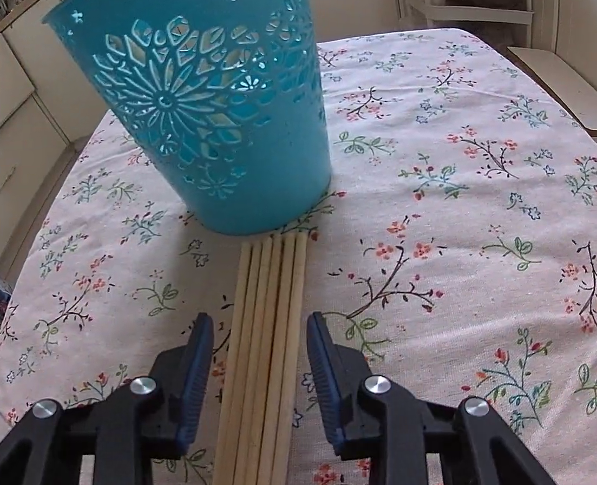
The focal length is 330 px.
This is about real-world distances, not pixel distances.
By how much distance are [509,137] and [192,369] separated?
0.799ft

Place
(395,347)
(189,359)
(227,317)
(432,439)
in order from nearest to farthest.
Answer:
(432,439) < (189,359) < (395,347) < (227,317)

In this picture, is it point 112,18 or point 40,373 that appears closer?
point 112,18

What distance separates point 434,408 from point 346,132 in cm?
20.3

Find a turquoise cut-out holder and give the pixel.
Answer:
(207, 107)

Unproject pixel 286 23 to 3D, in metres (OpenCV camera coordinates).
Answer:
(-0.003, -0.088, 0.113)

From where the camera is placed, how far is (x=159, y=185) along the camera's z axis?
24.6 centimetres

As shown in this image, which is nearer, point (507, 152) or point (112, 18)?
point (112, 18)

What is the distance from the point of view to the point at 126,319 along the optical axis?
0.567ft

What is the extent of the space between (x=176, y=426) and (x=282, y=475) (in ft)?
0.226

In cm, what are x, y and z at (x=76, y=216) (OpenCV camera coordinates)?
(-19.5, -2.4, 24.6)

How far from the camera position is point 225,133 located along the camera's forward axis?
0.438 ft

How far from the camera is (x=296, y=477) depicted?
10.9 cm

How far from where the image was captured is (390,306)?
150 mm

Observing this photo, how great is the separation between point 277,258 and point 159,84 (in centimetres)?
10.7

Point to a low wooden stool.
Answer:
(570, 91)

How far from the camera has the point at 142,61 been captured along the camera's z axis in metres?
0.098

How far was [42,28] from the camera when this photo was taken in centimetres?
76.2

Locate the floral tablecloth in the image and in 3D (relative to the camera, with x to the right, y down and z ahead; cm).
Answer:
(478, 204), at (10.5, -2.1, 17.3)

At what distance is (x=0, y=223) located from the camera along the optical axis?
843mm
